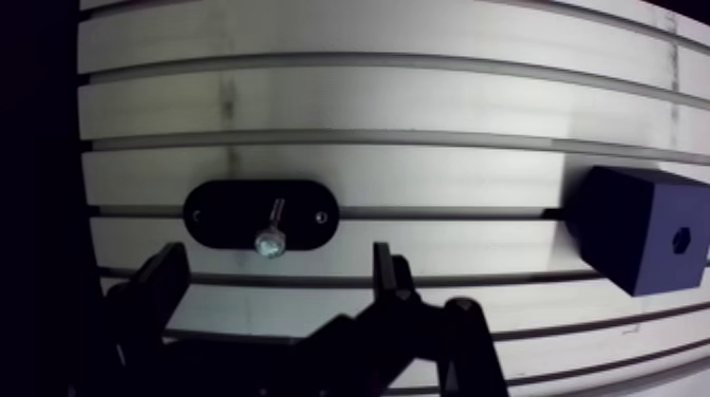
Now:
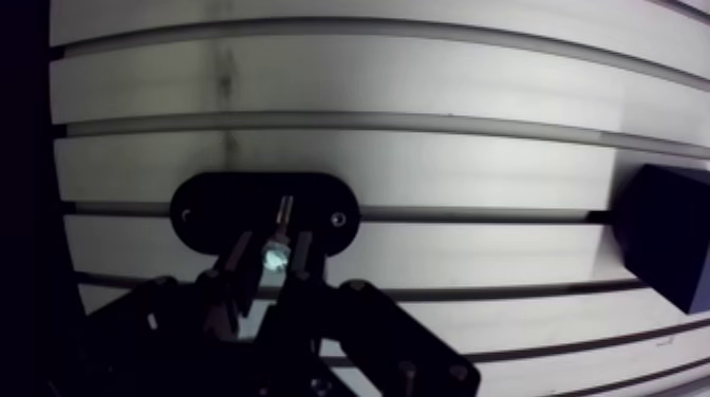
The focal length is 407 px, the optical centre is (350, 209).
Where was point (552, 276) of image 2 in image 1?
[512, 266]
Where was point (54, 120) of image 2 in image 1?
[82, 137]
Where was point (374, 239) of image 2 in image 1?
[353, 234]
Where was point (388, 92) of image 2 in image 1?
[363, 112]
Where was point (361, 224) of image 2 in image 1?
[341, 221]
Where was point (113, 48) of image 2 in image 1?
[133, 75]
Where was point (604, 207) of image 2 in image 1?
[557, 205]
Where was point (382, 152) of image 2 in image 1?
[360, 162]
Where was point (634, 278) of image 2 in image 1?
[591, 269]
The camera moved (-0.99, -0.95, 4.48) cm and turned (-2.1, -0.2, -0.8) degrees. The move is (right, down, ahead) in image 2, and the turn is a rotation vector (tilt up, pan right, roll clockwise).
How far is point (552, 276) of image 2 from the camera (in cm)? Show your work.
Same point in image 1: (512, 266)
Lens distortion: too large to triangulate
Depth ≈ 23.2 cm
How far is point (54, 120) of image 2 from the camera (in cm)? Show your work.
Same point in image 1: (82, 137)
Lens distortion: too large to triangulate
Depth ≈ 20.0 cm
